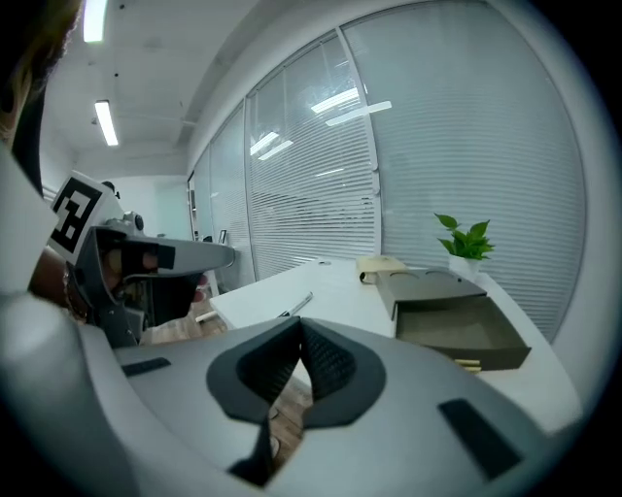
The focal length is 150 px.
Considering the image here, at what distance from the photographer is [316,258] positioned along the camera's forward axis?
0.881 meters

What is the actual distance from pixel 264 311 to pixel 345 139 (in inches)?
32.28

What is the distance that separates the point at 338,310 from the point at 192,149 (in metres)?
3.956

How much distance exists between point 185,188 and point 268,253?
3.523 meters

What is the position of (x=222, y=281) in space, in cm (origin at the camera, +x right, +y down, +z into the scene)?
(-137.9, 54.1, 211.3)

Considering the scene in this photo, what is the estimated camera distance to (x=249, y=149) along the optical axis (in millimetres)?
1116

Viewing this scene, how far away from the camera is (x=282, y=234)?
40.56 inches

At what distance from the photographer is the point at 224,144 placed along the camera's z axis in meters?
1.399

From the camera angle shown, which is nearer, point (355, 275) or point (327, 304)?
point (327, 304)

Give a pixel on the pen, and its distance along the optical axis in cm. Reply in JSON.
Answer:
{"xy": [295, 308], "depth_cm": 32.8}

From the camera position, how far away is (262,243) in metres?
1.201

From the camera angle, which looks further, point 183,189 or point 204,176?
point 183,189

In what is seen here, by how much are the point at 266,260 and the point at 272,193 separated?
547mm

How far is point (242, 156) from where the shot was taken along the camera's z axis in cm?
118.6

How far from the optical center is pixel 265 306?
35.4 centimetres

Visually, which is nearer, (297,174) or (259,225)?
(297,174)

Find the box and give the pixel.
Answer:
(458, 330)

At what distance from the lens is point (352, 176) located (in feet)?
2.158

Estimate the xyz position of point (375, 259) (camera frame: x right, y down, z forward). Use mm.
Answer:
(266, 46, 552)
